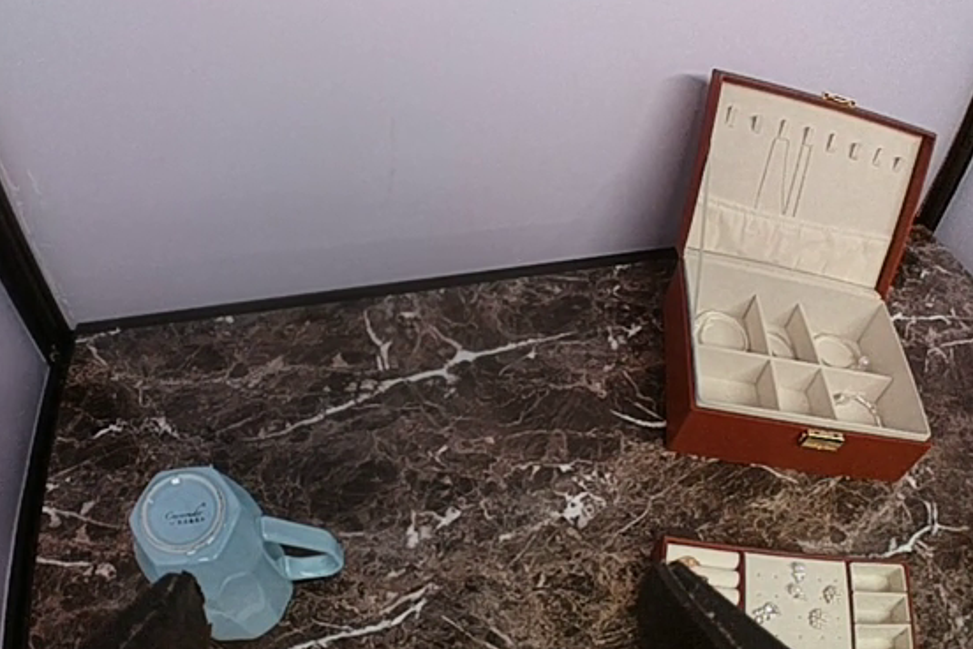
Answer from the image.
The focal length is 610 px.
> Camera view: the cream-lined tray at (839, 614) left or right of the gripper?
Pretty sure it's right.
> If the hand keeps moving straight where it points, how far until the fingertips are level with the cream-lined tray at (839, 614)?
Around 11.9 centimetres forward.
